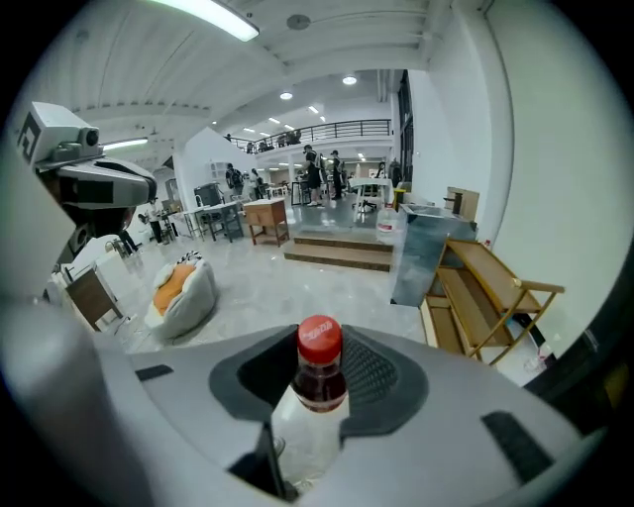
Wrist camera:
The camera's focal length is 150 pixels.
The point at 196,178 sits 12.9 ft from the camera.
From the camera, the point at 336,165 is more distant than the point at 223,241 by 5.9 ft.
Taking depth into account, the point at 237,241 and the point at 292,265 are 6.6 ft apart.
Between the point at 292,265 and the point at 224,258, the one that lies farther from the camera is the point at 224,258.
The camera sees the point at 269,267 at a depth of 6.7 ft.
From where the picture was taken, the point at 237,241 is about 10.7 ft away.
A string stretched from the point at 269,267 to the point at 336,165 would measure 15.9 ft.
